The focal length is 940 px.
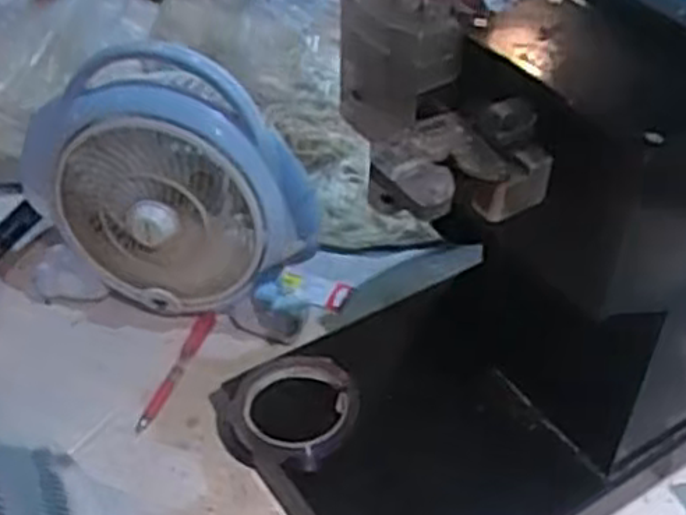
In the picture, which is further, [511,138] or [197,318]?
[197,318]

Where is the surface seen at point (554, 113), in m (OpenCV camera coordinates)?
(0.113, -0.077, 0.501)

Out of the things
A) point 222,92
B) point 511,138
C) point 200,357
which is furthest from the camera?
point 200,357

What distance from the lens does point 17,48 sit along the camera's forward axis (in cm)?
102.6

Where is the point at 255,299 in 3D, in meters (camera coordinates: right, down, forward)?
(-0.079, 0.038, 0.858)

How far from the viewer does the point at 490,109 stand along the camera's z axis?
50.6 centimetres

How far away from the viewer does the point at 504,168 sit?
49.9 cm

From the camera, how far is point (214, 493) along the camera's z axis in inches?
30.02

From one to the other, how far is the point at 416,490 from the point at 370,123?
291 millimetres

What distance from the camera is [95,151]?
0.80 m

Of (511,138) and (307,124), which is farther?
(307,124)

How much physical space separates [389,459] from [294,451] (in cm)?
8.6

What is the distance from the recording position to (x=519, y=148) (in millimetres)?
507

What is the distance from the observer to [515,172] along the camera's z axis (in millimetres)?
499

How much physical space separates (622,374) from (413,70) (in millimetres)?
236

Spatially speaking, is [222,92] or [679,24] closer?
[679,24]

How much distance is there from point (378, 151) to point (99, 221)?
0.43 metres

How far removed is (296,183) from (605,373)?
316mm

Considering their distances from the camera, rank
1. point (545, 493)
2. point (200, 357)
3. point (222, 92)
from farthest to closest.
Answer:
point (200, 357), point (222, 92), point (545, 493)

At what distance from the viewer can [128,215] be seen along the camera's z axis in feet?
2.67

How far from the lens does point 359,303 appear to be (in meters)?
0.92

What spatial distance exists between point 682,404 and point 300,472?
12.37 inches

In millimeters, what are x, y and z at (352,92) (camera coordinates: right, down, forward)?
(6, -104, 600)
